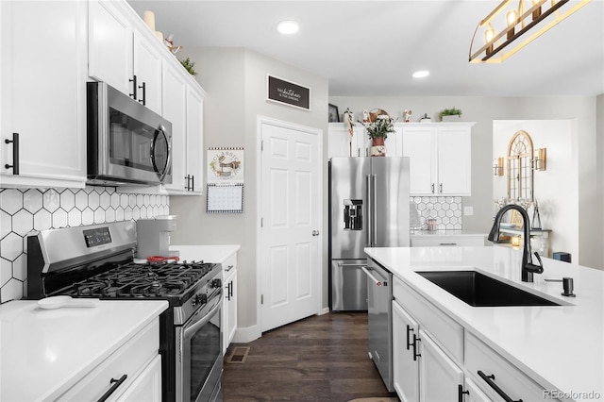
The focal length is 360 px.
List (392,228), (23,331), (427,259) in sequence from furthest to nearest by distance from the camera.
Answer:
1. (392,228)
2. (427,259)
3. (23,331)

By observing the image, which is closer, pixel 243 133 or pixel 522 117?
pixel 243 133

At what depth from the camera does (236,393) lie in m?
2.39

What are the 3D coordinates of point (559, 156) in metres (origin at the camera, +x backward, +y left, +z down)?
(-5.68, -4.03, -0.70)

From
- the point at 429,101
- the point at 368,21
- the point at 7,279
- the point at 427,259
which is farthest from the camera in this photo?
the point at 429,101

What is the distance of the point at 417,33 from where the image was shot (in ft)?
10.2

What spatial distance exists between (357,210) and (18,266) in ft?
10.7

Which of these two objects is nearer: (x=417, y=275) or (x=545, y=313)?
(x=545, y=313)

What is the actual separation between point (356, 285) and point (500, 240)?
12.4 feet

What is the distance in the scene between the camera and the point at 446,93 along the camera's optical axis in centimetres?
489

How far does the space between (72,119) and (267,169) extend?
2181 millimetres

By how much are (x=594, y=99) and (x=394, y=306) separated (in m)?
5.02

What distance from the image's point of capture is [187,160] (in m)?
2.87

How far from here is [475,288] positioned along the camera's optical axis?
2.06m

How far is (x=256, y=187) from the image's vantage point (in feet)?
11.1

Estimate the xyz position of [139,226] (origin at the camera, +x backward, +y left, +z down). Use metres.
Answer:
(-2.41, 1.08, 0.17)

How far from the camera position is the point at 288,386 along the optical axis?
249cm

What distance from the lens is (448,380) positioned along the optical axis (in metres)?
1.39

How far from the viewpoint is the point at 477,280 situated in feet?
6.70

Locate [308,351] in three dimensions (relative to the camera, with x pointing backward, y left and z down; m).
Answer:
(-3.06, -0.05, 1.27)

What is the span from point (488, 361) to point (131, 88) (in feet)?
6.58

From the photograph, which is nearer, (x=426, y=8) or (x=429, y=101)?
(x=426, y=8)

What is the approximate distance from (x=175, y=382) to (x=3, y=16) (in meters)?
1.37
